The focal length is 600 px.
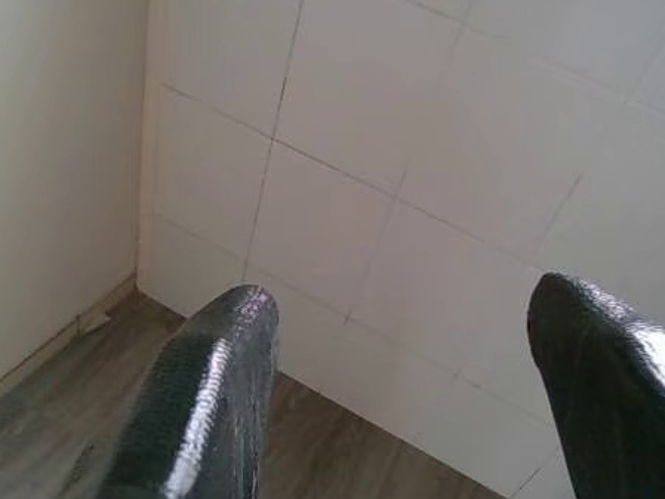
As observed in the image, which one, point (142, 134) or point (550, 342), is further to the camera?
point (142, 134)

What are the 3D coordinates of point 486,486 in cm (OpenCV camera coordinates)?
(25.7, 39.7, 98.9)

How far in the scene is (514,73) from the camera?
2.133ft

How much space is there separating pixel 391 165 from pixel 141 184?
1.406 ft

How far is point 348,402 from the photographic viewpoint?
1.04m

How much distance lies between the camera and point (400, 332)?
90.2 cm

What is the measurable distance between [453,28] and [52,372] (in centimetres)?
79.3

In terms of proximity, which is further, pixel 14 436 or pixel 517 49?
pixel 14 436

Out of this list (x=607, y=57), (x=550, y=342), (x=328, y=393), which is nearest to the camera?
(x=550, y=342)

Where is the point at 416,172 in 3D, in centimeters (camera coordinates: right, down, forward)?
(10.7, -9.7, 76.7)

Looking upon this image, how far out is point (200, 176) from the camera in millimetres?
922

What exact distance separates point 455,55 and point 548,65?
0.335 ft

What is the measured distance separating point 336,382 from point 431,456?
0.665 ft

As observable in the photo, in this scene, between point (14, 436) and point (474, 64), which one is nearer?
point (474, 64)

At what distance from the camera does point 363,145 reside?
78.2 cm

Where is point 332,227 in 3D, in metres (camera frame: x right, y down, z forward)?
(-0.001, -0.030, 0.863)

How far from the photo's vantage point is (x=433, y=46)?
67.6 centimetres

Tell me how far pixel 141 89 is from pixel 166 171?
132 millimetres

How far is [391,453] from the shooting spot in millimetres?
993

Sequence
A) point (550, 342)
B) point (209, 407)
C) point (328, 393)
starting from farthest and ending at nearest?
1. point (328, 393)
2. point (550, 342)
3. point (209, 407)

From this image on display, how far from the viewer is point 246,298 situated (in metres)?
0.09

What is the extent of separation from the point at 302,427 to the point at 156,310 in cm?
35.2

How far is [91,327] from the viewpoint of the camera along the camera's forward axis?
1033mm
